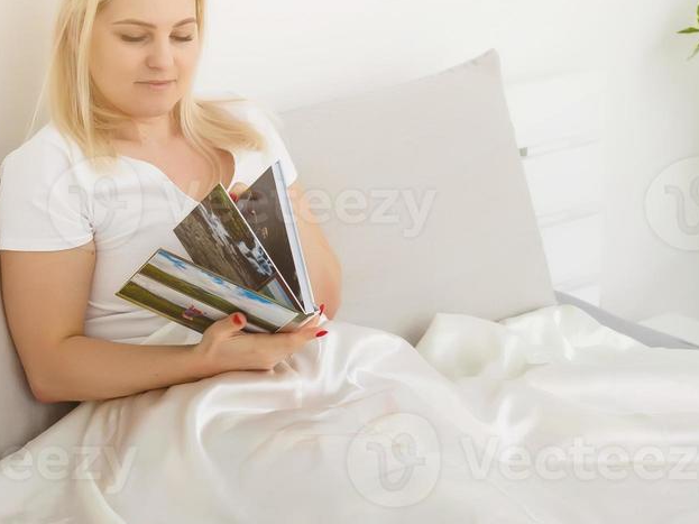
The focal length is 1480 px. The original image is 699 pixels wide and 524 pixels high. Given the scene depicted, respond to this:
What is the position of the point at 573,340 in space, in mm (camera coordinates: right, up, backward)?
(368, -129, -2404)

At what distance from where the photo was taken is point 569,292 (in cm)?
292

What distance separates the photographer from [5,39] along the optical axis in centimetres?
223

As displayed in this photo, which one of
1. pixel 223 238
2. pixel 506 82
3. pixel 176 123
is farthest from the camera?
pixel 506 82

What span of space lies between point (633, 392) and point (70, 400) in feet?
2.62

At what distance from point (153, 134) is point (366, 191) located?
0.38 meters

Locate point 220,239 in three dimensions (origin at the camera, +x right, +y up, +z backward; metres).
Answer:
(-0.15, 0.03, -1.78)

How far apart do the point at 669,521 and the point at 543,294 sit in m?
0.79

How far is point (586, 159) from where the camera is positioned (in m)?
2.88

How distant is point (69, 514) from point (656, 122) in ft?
5.62

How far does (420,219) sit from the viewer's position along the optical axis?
2.37 m

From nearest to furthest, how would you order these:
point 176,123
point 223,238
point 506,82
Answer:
point 223,238 → point 176,123 → point 506,82

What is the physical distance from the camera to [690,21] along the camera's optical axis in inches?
123

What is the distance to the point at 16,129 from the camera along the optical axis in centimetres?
228

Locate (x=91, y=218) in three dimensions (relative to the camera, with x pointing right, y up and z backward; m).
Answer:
(-0.34, 0.06, -2.01)

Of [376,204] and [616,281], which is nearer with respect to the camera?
[376,204]

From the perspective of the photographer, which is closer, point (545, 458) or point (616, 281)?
point (545, 458)

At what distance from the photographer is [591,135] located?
2894mm

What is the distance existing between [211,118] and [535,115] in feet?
2.68

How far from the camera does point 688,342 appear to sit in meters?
2.72

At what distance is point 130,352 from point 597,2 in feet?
4.64

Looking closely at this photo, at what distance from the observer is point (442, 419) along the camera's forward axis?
76.2 inches

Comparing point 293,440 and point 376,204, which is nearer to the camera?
point 293,440
